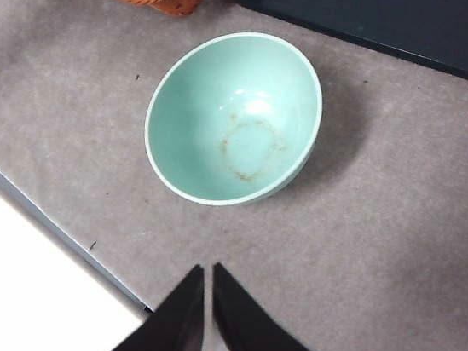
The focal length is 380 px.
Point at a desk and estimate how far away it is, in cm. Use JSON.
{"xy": [369, 262], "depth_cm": 24.4}
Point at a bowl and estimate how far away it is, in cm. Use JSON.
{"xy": [235, 117], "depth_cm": 30.3}
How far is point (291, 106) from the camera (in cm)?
27.9
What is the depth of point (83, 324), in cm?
30.8
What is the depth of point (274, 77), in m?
0.275
